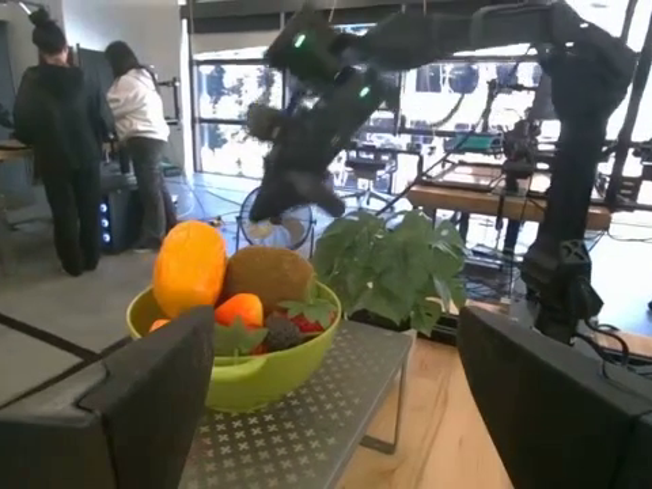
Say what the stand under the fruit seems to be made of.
It seems to be made of perforated metal.
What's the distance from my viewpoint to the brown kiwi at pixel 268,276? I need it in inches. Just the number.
12.4
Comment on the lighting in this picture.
Bright daylight from windows, backlit
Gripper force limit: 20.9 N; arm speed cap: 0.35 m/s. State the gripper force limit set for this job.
20.9 N
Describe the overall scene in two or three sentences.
A green bowl of assorted fruit sits on a grey perforated stand, with dark gripper fingers on either side of the view. Behind it are a leafy green plant and a black robot arm reaching in from the right. Two people stand with their backs turned at the left of a workshop-like room with large windows.
